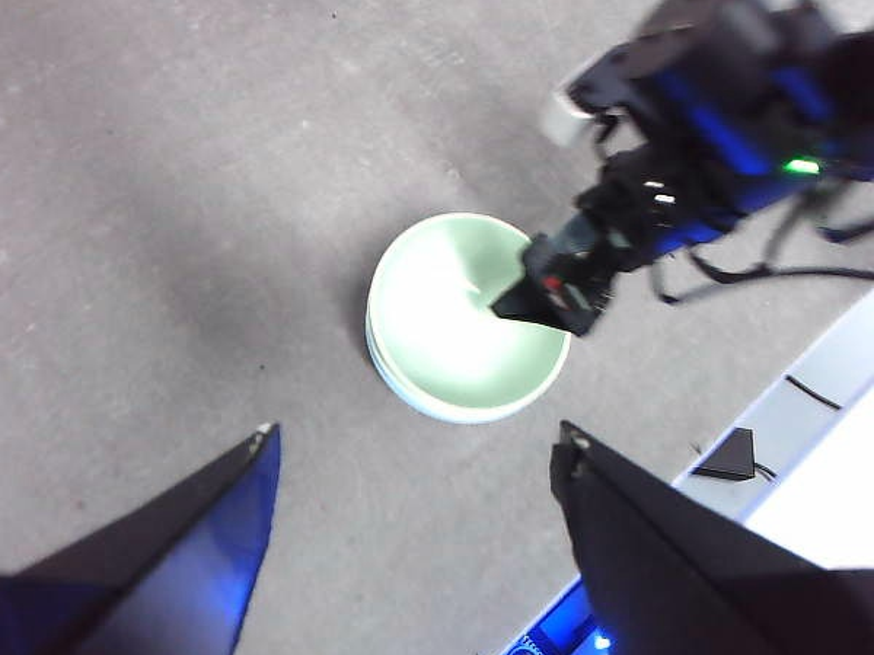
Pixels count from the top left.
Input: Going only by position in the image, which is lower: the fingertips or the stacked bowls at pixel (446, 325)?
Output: the fingertips
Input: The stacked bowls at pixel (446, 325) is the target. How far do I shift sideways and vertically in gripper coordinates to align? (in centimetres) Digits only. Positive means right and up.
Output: (2.1, -11.4)
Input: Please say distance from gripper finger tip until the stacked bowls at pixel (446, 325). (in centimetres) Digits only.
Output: 37.3
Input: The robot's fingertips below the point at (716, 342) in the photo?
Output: yes
